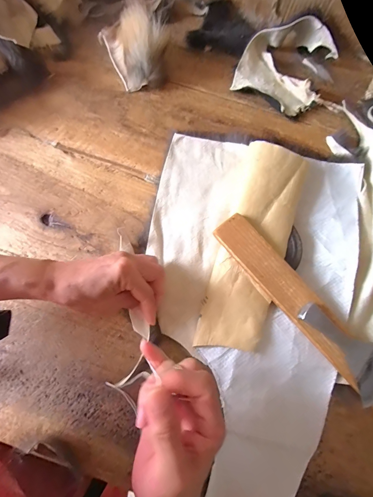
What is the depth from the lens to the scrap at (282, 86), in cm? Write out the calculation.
Edge pixels: (324, 24), (280, 111)
True span parallel to the image plane ≈ 15.8 cm
Span in pixels = √((324 - 280)² + (111 - 24)²) = 97 px
Focal length ≈ 260 px
Depth = focal length · true span / span in pixels = 260 · 15.8 / 97 = 42.4 cm
